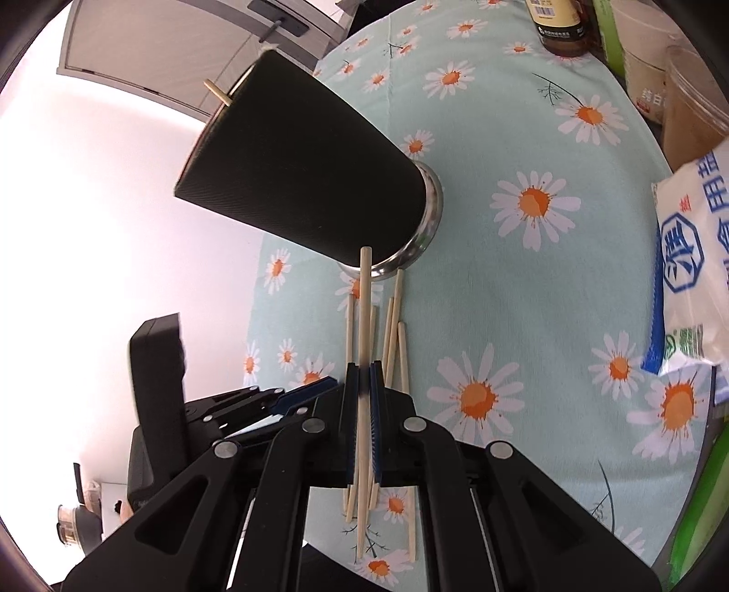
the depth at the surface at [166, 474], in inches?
3.9 in, roughly.
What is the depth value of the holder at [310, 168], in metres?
It's 0.133 m away.
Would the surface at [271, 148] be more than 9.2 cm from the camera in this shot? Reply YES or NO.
YES.
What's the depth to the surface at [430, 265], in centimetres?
Its depth is about 20.0 cm.
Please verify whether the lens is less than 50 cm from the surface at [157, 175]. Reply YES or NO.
NO.
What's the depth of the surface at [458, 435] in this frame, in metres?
Approximately 0.158 m.
